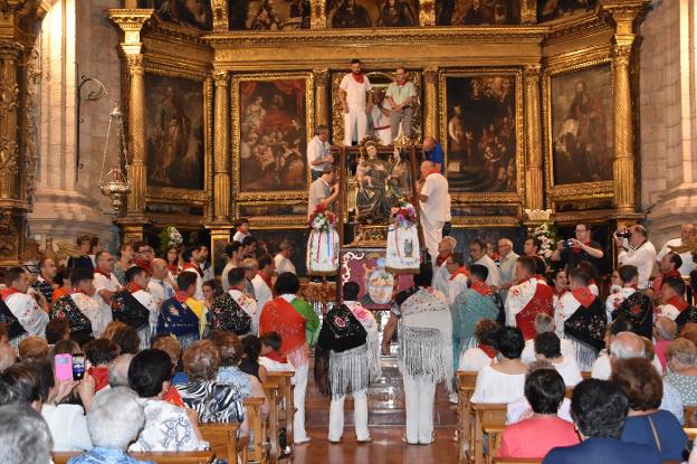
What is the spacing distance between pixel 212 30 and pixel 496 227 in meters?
7.98

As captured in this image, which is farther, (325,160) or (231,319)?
(325,160)

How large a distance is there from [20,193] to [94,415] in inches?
482

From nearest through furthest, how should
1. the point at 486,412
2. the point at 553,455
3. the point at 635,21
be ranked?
the point at 553,455
the point at 486,412
the point at 635,21

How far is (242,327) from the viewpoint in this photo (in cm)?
1200

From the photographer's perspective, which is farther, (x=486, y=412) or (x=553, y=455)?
(x=486, y=412)

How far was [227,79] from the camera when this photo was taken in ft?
78.8

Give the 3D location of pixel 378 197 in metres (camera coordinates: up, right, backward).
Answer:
(0.58, 0.50, -17.48)

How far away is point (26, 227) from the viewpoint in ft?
55.0

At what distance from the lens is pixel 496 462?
5.59 meters

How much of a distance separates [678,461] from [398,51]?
18933 mm

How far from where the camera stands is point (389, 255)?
1525 cm

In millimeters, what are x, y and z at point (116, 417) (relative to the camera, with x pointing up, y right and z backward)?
(-876, -1095, -4891)

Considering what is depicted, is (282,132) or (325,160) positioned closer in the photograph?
(325,160)

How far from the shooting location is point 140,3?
873 inches

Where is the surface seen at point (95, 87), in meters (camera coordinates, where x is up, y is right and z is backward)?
(2.96, -5.20, -21.30)

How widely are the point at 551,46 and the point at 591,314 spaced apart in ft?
43.7

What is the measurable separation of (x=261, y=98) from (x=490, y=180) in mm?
5641

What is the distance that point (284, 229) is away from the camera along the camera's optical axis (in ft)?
77.5

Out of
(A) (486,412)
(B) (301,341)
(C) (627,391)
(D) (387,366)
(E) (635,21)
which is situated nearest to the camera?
(C) (627,391)

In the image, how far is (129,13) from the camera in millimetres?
21734

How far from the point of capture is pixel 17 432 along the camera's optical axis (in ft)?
12.8

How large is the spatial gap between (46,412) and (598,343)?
269 inches
